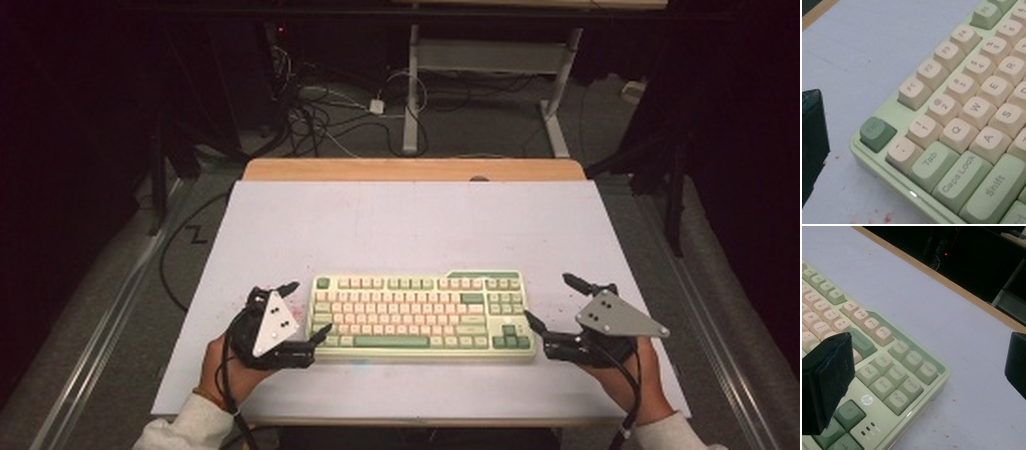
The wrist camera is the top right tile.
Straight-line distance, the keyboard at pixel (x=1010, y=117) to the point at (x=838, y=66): 22.0 cm.
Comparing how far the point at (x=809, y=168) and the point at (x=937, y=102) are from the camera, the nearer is the point at (x=809, y=168).
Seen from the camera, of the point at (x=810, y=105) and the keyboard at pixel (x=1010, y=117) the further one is the keyboard at pixel (x=1010, y=117).
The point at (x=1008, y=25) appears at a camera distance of 19.9 cm.
